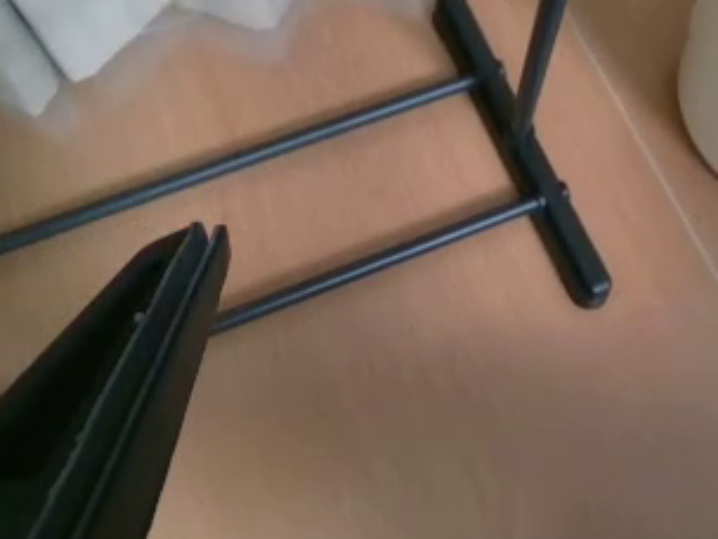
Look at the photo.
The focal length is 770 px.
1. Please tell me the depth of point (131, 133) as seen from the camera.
89.7 cm
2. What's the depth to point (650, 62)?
89.6 cm
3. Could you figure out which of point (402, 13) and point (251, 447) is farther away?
point (402, 13)
